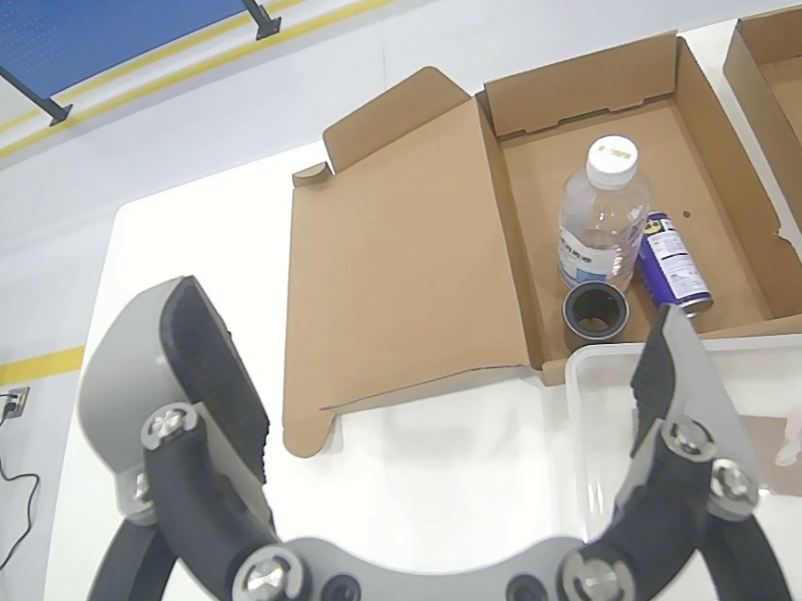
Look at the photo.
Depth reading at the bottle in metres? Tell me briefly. I'd say 0.295 metres.
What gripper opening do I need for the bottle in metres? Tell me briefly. roughly 0.058 metres
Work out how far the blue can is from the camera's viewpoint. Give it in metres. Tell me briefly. Around 0.371 metres.
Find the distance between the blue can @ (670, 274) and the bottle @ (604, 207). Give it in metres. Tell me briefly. Best guess: 0.122 metres.
